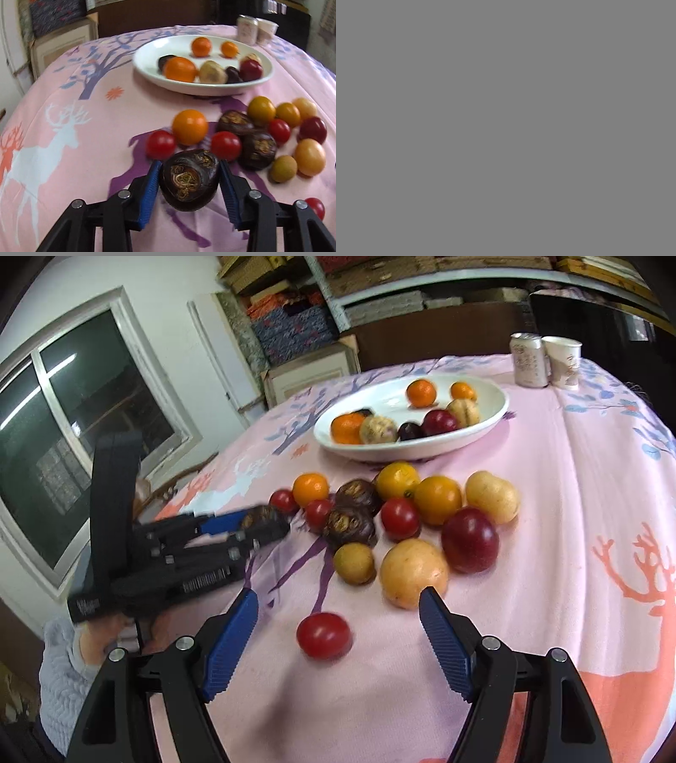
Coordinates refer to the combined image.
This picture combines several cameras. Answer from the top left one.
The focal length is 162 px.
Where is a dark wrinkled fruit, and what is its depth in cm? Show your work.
Position in the image: (190, 179)
Opposite edges: (158, 180), (219, 180)
Size in the image = 219 - 158 = 61 px
Physical size ≈ 4.1 cm
Depth = focal length * physical size / size in the image = 162 * 4.1 / 61 = 10.9 cm
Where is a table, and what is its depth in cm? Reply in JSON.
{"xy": [73, 173], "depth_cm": 13.6}
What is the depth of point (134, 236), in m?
0.104
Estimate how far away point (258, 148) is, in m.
0.140
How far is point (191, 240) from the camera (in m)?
0.104
